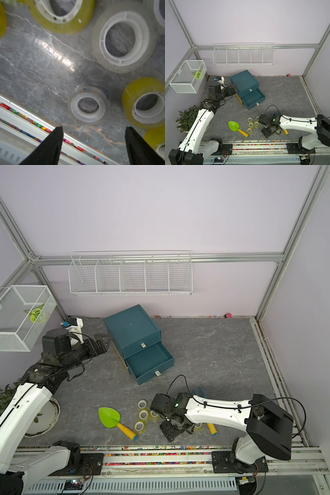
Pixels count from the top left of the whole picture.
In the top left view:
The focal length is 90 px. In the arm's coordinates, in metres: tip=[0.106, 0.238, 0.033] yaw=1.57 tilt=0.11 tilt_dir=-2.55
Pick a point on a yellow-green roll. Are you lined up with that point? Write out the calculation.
Yellow-green roll: pixel (150, 102)
Spot straight below the gripper: (94, 118)
Error right in the picture ~ 0.065 m
Error up in the picture ~ 0.021 m
Picture right, in the arm's axes = (cos(yaw), sin(yaw)) = (cos(1.57), sin(1.57)) = (0.001, 1.000)
Picture up, in the arm's axes = (-sin(yaw), cos(yaw)) = (-1.000, 0.001)
Move = error right * picture right + error up * picture up = 0.065 * (0.001, 1.000) + 0.021 * (-1.000, 0.001) = (-0.021, 0.065) m
New position = tip + move = (0.106, 0.238) + (-0.021, 0.065) = (0.085, 0.303) m
Length of the move = sqrt((-0.021)**2 + 0.065**2) = 0.068 m
Lined up (within 0.02 m)? 0.068 >= 0.02, so no
